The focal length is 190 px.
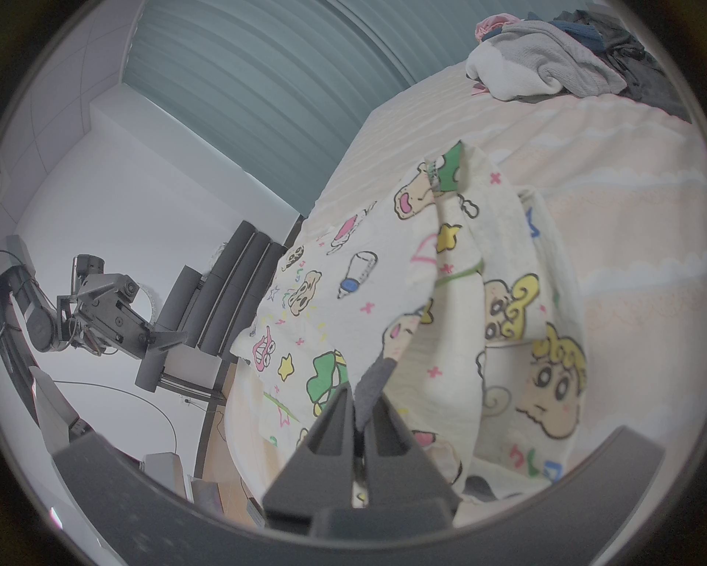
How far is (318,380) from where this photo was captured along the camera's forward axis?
0.423ft

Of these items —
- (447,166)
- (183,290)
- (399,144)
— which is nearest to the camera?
(447,166)

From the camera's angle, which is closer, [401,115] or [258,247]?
[401,115]

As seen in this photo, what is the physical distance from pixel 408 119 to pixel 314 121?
4.122ft

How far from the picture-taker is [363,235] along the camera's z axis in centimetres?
16.5

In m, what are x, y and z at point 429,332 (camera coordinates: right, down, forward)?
(0.046, 0.030, 0.109)

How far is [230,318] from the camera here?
1.426 metres

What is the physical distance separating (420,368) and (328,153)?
71.02 inches

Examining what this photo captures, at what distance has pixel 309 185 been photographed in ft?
5.848

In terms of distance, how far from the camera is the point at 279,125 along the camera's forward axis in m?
1.226

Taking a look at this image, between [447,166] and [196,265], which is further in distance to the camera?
[196,265]

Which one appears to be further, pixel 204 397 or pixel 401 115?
pixel 204 397

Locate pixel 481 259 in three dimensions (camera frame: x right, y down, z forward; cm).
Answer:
(8.0, -1.5, 10.4)

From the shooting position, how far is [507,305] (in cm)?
7.4

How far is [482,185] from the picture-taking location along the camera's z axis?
0.319 ft

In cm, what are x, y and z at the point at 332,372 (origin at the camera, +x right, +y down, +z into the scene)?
(-1.4, 6.2, 12.6)

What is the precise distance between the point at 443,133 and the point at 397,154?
0.092 m

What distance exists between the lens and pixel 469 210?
0.109m

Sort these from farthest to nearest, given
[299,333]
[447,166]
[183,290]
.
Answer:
1. [183,290]
2. [299,333]
3. [447,166]

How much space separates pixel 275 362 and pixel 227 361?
161.5 centimetres

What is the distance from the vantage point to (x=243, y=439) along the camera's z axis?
0.179 metres

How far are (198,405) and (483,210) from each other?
2.182 m

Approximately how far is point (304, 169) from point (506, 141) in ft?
6.072
